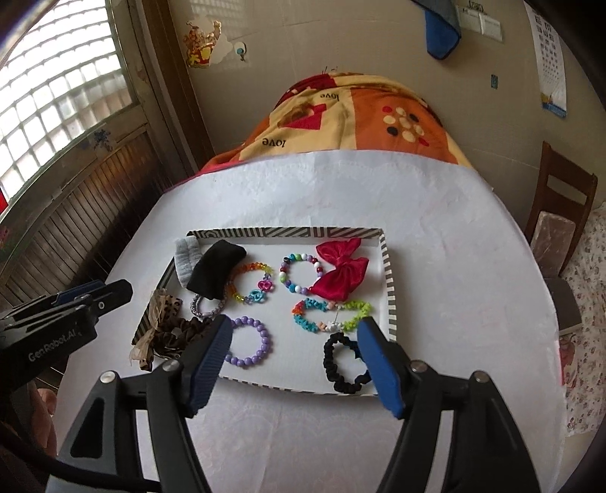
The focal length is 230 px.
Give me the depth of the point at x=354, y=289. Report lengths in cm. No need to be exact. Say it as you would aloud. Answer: Twenty-eight centimetres.
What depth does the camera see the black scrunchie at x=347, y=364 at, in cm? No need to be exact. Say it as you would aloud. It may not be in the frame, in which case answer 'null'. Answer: Twenty-four centimetres.
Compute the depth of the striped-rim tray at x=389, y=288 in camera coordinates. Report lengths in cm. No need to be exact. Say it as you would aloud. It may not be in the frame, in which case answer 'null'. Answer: Twenty-six centimetres.
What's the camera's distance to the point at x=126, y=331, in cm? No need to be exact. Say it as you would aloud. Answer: Thirty-one centimetres.
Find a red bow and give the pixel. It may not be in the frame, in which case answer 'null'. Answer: x=339, y=271
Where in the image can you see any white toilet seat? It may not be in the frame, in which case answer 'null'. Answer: null
